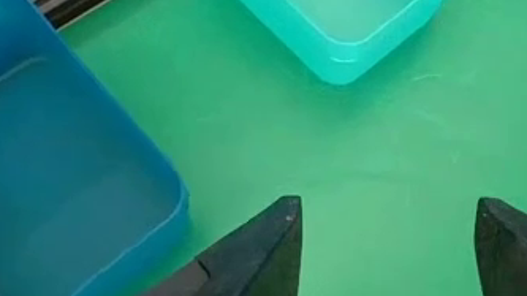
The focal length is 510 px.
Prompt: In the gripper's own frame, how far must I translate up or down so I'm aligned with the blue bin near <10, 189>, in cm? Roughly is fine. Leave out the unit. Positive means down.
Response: 8

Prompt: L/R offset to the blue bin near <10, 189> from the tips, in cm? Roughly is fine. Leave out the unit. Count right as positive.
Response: -20

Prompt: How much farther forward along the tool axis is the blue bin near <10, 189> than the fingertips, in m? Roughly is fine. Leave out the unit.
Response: 0.17

